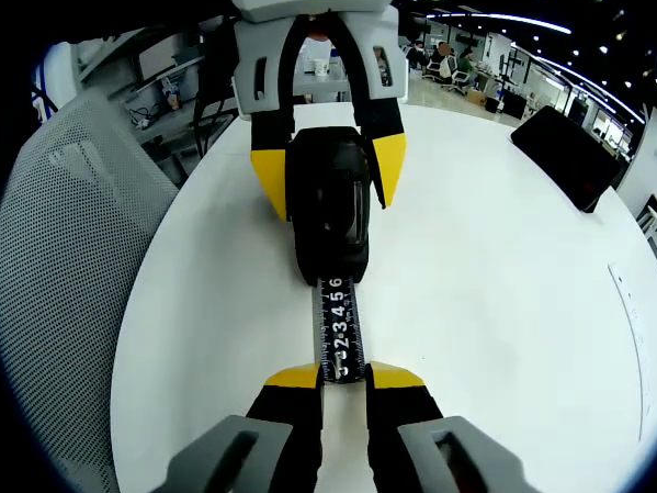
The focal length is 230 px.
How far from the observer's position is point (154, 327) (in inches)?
5.38

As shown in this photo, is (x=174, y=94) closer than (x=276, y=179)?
No

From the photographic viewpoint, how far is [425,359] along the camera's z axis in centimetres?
12.0

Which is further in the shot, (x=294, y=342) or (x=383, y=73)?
(x=294, y=342)

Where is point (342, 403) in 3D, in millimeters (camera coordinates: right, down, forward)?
(7, 87, 108)

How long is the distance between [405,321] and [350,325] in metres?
0.037

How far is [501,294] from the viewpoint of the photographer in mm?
142

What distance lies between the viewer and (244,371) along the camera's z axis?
0.121 meters

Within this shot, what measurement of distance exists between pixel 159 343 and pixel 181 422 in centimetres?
6.2

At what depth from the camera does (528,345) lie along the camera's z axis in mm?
113

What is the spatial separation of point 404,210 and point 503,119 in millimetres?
4422

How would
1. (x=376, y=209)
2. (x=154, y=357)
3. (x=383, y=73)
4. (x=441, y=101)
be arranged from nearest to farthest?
(x=383, y=73), (x=154, y=357), (x=376, y=209), (x=441, y=101)

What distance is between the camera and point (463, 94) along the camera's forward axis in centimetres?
329.2

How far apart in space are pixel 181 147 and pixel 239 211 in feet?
4.482

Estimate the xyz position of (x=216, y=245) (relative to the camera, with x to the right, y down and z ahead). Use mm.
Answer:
(-97, -2, 186)

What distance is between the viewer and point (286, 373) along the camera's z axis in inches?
3.36

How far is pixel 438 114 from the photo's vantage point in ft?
1.274

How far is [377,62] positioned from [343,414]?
0.635ft

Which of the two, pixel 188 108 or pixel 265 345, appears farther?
pixel 188 108

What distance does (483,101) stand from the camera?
2.924 m

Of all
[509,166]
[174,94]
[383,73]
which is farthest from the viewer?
[174,94]

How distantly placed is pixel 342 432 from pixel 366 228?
11.6cm

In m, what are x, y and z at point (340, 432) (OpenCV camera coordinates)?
(0.005, 0.101, 0.097)
